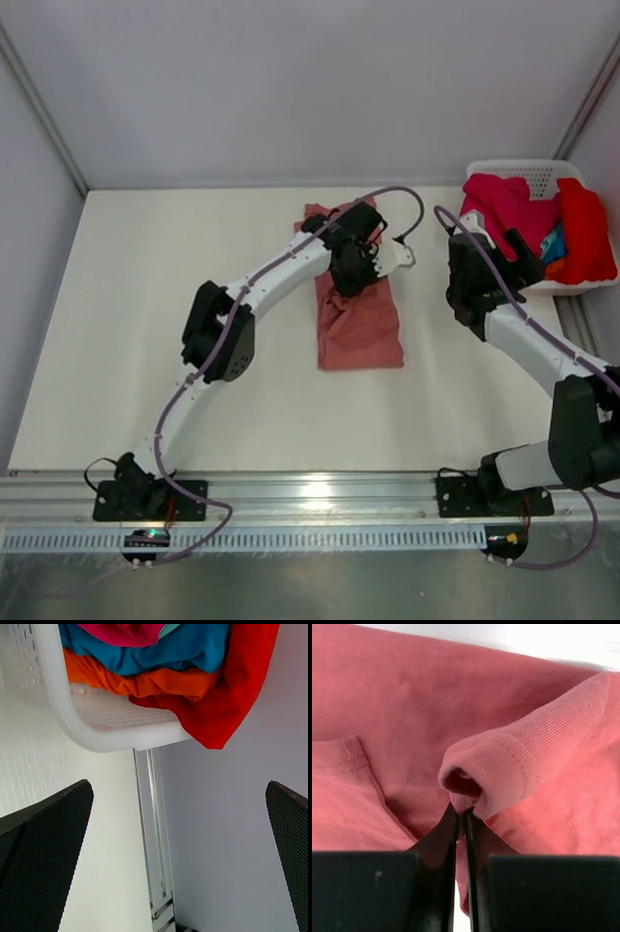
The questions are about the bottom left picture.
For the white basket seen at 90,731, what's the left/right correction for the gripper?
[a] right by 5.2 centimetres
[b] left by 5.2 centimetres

b

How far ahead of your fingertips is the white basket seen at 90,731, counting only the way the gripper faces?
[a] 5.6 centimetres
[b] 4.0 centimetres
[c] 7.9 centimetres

b

